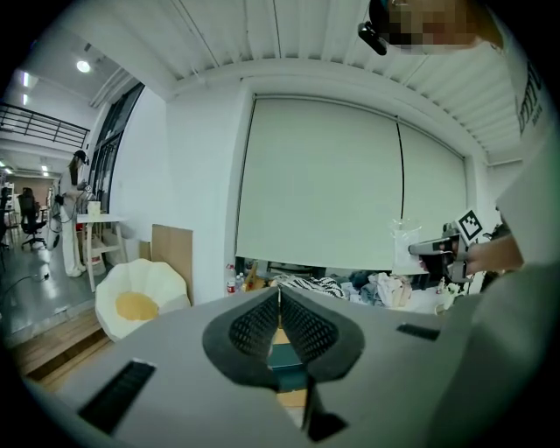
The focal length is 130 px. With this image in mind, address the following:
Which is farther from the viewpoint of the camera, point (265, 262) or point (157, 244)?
point (265, 262)

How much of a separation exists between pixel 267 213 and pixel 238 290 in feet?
2.596

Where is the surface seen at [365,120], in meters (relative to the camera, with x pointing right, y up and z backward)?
(0.966, 1.183, -1.131)

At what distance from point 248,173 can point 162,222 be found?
1.076 meters

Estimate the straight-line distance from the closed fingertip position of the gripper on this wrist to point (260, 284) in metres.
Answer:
1.006

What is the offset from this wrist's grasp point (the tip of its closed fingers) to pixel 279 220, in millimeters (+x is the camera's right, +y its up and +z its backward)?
(-19, 87, -1157)

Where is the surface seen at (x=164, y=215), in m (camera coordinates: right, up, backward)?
(-1.244, 0.084, -1.144)

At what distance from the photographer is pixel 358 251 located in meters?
1.240

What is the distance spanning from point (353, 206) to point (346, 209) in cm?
8.4

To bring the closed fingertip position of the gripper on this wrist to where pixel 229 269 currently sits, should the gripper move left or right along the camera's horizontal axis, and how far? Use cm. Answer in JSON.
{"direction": "left", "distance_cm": 49.5}

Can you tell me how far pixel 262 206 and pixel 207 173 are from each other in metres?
0.605

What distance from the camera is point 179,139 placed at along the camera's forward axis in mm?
1083

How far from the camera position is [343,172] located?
1.196m

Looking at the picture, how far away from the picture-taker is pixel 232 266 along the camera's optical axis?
119.6cm

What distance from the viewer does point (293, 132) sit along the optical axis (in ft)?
3.939

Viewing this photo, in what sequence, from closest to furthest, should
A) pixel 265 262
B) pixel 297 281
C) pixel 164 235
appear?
pixel 297 281 < pixel 164 235 < pixel 265 262

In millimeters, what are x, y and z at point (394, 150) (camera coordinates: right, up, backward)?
(1306, 838, -1133)

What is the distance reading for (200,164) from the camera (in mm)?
1081

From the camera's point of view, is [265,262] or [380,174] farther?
[265,262]

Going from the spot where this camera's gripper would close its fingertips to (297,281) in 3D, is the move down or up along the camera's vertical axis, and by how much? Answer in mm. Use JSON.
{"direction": "down", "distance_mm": 393}

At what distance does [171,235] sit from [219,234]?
594mm

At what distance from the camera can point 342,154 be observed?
3.881ft

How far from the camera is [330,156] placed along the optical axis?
1.193 meters

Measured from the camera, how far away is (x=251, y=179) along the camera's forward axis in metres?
1.261

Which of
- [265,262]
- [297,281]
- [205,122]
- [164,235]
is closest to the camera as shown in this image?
[297,281]

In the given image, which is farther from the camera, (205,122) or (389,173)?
(389,173)

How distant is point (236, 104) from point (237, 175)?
0.745 meters
